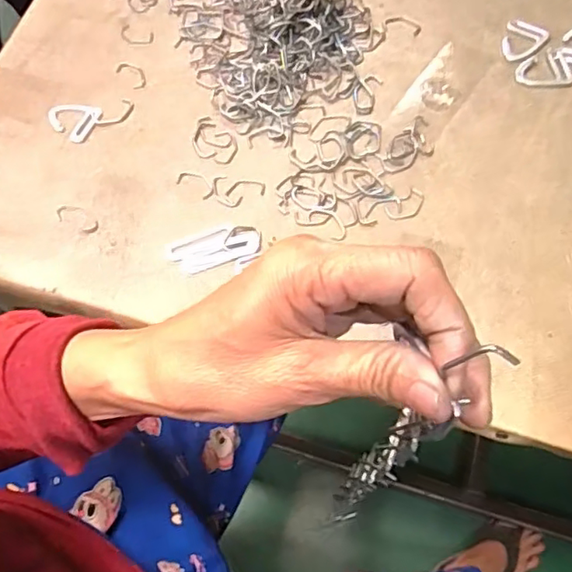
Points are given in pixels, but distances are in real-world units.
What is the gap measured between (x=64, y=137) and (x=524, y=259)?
38.0 centimetres

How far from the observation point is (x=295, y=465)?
1.123m

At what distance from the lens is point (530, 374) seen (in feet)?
1.235

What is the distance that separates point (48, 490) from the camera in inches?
16.73

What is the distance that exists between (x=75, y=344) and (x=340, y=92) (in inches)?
13.17

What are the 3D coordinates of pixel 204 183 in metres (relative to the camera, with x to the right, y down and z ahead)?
(-0.065, -0.081, 0.453)

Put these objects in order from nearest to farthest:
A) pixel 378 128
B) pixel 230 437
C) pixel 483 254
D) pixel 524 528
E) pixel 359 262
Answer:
pixel 359 262, pixel 483 254, pixel 378 128, pixel 230 437, pixel 524 528

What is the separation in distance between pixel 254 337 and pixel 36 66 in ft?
1.459

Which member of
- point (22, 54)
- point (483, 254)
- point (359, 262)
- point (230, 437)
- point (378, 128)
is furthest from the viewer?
point (230, 437)

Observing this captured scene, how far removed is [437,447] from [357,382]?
36.05 inches

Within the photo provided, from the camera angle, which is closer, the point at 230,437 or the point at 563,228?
the point at 563,228

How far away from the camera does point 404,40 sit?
501 mm

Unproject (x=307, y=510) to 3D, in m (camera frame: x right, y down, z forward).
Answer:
(0.043, 0.449, 1.140)

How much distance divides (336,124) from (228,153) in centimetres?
9.2

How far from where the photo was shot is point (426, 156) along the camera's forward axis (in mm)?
449

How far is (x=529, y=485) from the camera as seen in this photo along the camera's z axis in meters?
0.980

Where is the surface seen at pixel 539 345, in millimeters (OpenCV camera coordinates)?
(172, 40, 385)

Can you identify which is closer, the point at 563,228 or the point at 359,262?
the point at 359,262

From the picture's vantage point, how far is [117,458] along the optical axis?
1.496 ft

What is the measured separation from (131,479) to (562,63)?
1.626 ft

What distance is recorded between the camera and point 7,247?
443mm

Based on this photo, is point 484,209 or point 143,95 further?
point 143,95

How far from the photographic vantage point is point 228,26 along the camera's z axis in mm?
512
